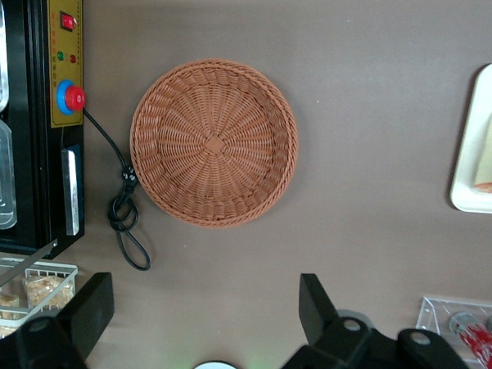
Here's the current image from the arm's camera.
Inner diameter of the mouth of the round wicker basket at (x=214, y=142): 27 cm
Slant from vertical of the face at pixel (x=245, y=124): 90 degrees
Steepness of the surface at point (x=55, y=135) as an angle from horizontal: 89 degrees
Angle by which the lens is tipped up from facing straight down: 14 degrees
